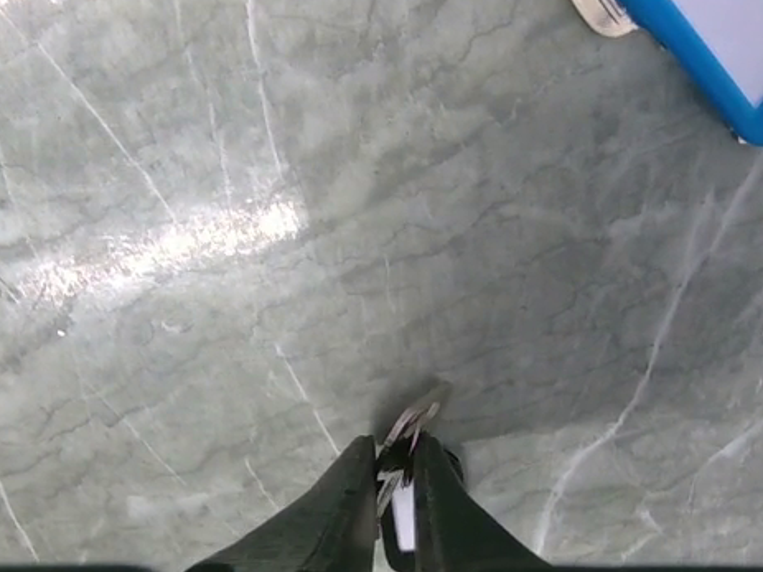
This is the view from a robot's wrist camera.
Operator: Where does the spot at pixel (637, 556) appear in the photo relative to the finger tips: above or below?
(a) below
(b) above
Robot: a
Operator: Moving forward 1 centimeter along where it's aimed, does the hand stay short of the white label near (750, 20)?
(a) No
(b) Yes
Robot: b
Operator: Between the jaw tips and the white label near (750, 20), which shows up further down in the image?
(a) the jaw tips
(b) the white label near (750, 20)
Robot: a
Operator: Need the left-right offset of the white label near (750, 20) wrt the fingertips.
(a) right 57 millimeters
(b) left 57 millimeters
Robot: a
